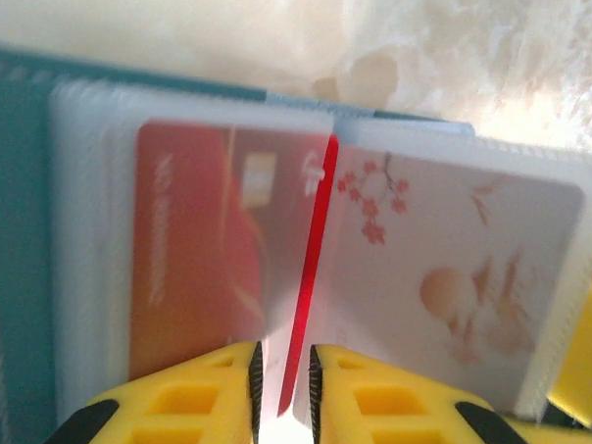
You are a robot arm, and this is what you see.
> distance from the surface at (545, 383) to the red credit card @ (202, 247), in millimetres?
That's roughly 73 mm.
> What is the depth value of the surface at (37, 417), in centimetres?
Roughly 6.9 cm.
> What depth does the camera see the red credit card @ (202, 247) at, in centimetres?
It's about 7.6 cm away.
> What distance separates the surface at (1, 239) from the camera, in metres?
It's roughly 0.057 m from the lens.
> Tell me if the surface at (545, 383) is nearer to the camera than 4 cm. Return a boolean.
False
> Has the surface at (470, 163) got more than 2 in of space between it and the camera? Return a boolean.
True
